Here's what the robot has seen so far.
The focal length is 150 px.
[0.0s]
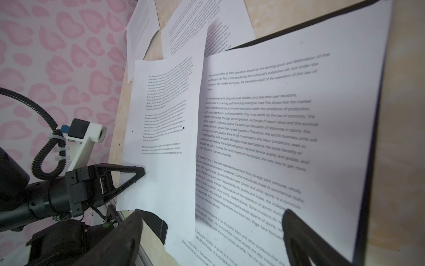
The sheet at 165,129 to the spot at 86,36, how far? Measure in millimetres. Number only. 554
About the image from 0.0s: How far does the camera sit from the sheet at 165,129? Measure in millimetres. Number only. 285
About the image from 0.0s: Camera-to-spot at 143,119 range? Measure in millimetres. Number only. 355
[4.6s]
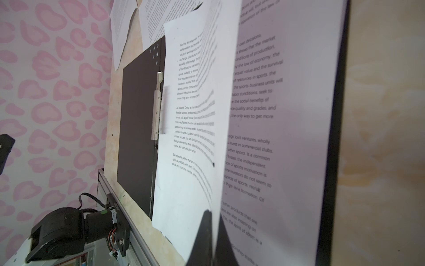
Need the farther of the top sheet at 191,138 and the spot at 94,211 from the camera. spot at 94,211
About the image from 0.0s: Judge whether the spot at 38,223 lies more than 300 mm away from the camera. Yes.
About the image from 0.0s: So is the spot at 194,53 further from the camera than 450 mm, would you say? No.
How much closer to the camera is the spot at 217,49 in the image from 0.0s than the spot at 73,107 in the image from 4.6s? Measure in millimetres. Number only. 327
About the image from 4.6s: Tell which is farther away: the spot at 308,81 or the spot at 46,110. spot at 46,110
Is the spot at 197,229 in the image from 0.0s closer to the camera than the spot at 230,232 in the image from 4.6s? No.
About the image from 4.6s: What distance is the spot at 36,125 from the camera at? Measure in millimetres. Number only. 503
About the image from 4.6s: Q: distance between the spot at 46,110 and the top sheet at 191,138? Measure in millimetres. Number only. 639
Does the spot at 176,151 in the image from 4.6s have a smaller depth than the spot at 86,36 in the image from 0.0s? Yes.
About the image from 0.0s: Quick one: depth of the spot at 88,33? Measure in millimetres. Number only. 546
